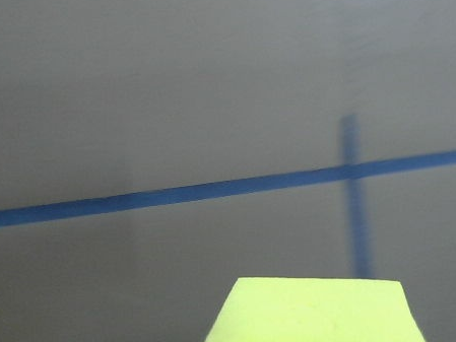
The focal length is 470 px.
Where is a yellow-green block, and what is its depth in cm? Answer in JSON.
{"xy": [271, 318], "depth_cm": 10.5}
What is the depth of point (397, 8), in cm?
32.8
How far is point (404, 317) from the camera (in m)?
0.115
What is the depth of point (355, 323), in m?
0.108
